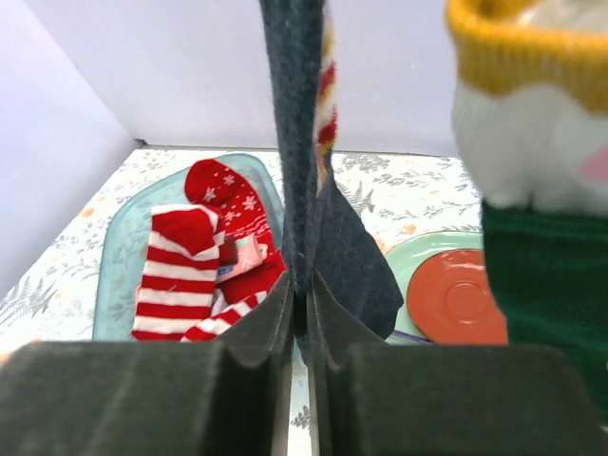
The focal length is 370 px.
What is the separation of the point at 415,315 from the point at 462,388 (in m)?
0.37

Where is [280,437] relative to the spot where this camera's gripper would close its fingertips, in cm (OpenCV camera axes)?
(-0.3, 2.1, -7.7)

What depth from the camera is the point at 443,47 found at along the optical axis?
17.97 inches

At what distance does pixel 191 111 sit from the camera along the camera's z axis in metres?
0.72

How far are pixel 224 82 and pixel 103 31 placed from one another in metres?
0.24

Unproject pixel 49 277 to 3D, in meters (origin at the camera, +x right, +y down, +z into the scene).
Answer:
(-0.439, 0.079, 0.637)

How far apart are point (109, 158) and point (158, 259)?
1.831 ft

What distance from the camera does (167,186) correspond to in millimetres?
564

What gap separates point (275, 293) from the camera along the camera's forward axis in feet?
0.38

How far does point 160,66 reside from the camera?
2.170 ft

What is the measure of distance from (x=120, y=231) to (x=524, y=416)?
0.59m

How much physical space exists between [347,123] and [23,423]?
0.61 m

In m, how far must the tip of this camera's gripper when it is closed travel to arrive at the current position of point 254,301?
0.25

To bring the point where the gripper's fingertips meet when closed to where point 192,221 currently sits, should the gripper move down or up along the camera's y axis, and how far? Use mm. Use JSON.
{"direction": "up", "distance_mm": 30}

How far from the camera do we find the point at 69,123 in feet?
2.44

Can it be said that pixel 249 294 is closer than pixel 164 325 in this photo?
No

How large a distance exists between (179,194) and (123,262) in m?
0.15

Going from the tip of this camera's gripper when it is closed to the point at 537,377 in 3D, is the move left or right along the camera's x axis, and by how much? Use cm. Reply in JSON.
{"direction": "right", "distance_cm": 2.2}

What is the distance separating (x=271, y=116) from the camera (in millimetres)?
655

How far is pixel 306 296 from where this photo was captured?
11.8 cm

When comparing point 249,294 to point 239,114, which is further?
point 239,114

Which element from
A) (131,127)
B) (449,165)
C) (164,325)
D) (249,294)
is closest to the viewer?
(164,325)

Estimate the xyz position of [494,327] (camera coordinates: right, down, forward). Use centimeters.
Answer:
(18.1, 9.1, 35.3)

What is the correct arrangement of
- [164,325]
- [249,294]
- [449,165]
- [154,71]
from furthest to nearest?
[154,71] > [449,165] > [249,294] > [164,325]

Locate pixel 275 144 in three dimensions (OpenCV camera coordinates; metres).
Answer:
(-0.055, -0.165, 0.707)

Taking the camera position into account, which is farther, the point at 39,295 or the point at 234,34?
the point at 39,295

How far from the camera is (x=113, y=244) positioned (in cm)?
52.0
